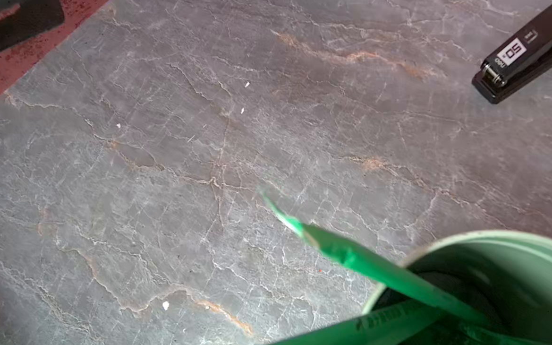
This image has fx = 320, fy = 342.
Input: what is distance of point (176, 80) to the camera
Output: around 38.1 centimetres
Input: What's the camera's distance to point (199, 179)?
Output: around 32.8 centimetres
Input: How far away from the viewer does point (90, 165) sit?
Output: around 37.4 centimetres
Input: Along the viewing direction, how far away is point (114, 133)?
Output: around 38.1 centimetres
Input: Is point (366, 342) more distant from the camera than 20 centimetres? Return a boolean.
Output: false
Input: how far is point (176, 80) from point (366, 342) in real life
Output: around 35.1 centimetres
